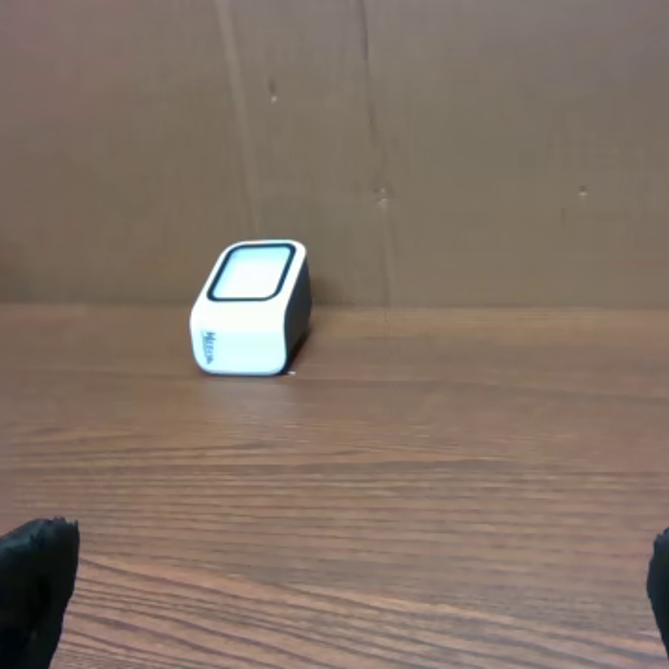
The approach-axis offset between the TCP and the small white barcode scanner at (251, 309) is 0.411 m.
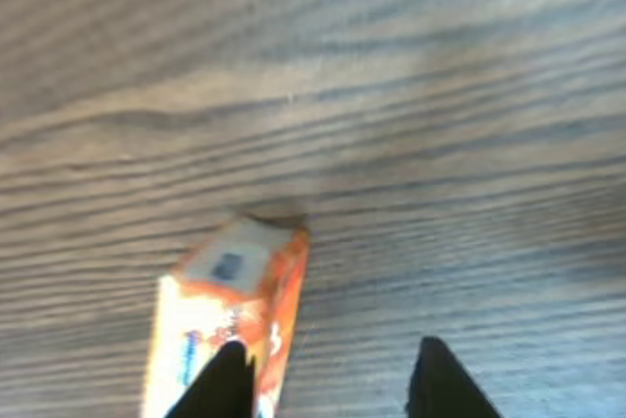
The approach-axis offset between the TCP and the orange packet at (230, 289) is 0.034 m.
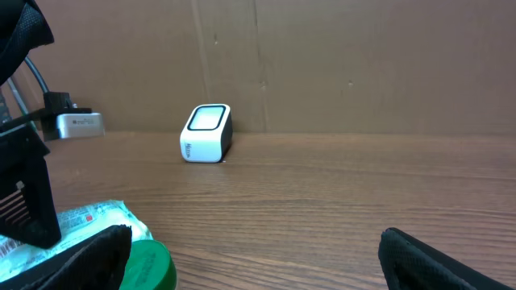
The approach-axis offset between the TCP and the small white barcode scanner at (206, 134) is 0.410 m.
